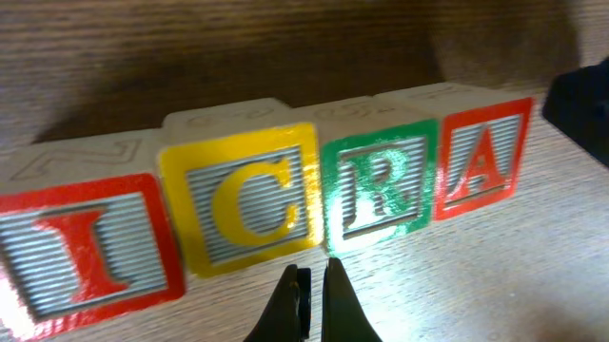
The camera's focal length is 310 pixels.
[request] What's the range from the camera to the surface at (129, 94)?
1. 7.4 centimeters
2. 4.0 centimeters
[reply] 1
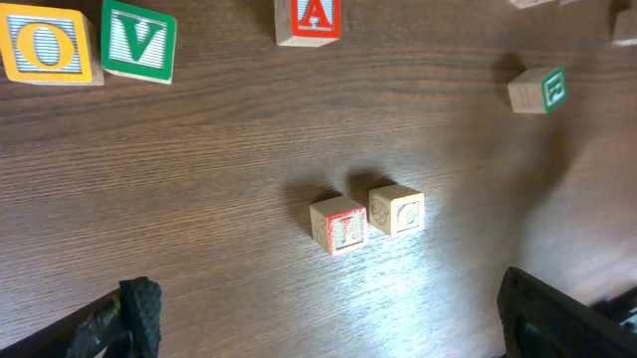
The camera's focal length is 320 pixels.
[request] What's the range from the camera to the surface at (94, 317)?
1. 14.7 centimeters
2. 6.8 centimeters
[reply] 2
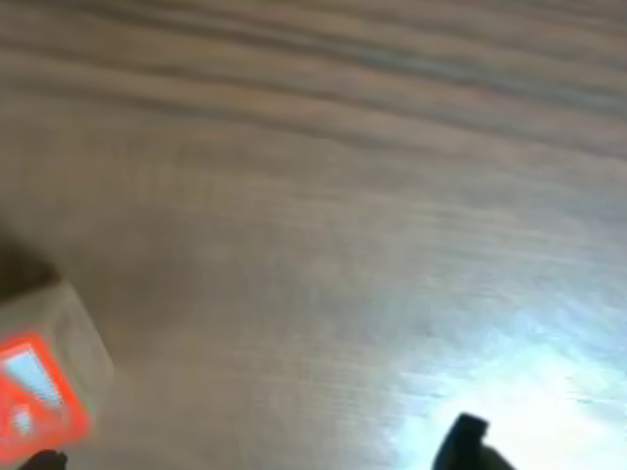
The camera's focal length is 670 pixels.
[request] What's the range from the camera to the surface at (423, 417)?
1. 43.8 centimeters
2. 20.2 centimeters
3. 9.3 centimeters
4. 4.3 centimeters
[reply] 2
